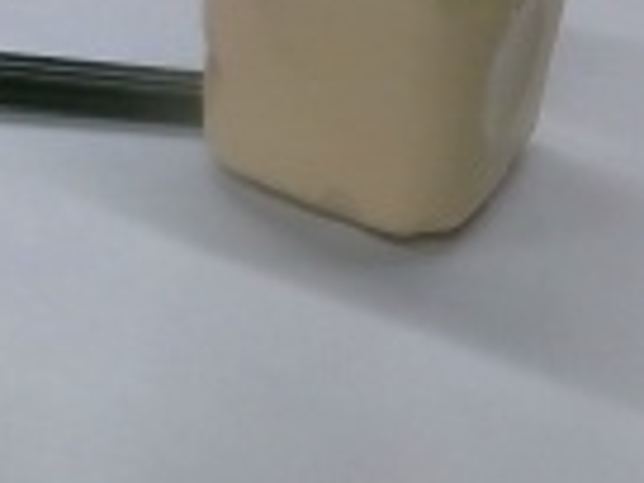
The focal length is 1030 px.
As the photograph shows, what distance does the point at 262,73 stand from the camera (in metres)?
0.264

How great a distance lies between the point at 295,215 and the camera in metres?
0.289

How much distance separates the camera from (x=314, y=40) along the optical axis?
250 mm

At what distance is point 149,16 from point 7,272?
5.99 inches

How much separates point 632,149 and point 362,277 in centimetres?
10.9

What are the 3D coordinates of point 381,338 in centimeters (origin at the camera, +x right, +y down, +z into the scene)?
(1.3, 2.2, 25.4)

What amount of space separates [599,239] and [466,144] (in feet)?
0.173

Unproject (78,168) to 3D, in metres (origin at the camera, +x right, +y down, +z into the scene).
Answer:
(-0.072, -0.022, 0.298)

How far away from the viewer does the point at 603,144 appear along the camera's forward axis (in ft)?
1.081

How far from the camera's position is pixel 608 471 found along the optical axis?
22.8 centimetres

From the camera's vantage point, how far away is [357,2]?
0.239m

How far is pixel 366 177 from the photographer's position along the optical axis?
0.267m

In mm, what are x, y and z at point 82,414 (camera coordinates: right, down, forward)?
(-52, 37, 225)

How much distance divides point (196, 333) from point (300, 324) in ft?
0.084

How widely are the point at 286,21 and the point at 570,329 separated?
10.1 centimetres

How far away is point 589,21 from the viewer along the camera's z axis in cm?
40.1

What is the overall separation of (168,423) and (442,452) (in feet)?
0.191

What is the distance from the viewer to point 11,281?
0.256 meters
